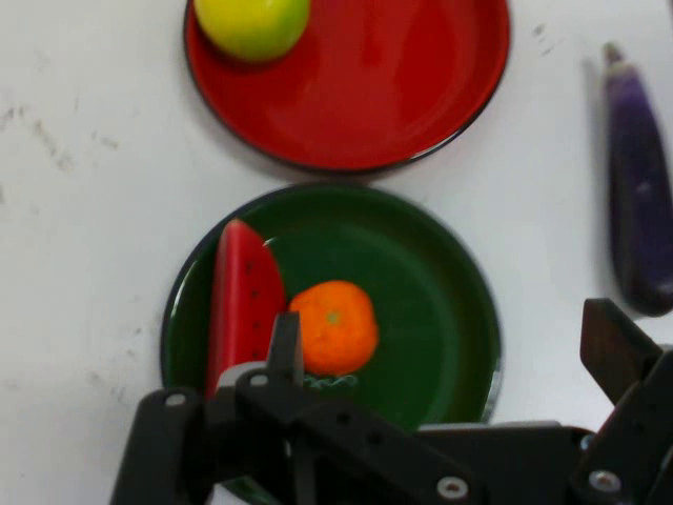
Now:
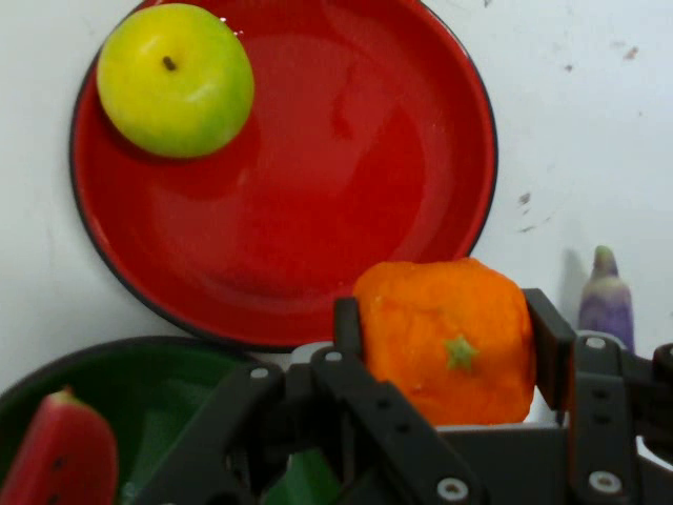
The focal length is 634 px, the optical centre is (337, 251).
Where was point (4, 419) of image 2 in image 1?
[196, 259]
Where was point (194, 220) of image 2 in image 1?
[288, 104]
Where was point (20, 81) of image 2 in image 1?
[135, 39]
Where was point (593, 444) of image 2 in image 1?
on the gripper
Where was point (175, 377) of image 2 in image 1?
[306, 213]
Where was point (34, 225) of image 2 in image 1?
[174, 136]
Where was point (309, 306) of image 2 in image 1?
[391, 144]
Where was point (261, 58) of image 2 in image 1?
out of view
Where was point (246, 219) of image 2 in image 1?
[327, 95]
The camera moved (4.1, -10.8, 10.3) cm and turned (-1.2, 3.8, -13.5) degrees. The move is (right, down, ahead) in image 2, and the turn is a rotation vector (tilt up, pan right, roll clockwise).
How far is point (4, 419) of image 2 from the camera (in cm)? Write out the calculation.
Same point in image 1: (196, 259)
Lens distortion: small
With the camera's turn undone = (196, 259) rotated by (1.2, -3.8, 13.5) degrees = (155, 207)
Parallax in y = 207 - 419 = -212 px
Pixels from centre = 207 - 251 = -44 px
Depth = (focal length * move down - pixels from centre * move ahead) / parallax = (634 * (-10.8) - (-44) * 10.3) / (-212) = (-6847.2 - (-453.2)) / (-212) = -6394 / (-212) = 30.2 cm
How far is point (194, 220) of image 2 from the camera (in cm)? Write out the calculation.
Same point in image 1: (288, 104)
Lens distortion: small
With the camera's turn undone = (288, 104) rotated by (1.2, -3.8, 13.5) degrees = (283, 77)
Parallax in y = 77 - 220 = -143 px
Pixels from centre = 77 - 251 = -174 px
Depth = (focal length * move down - pixels from centre * move ahead) / parallax = (634 * (-10.8) - (-174) * 10.3) / (-143) = (-6847.2 - (-1792.2)) / (-143) = -5055 / (-143) = 35.3 cm
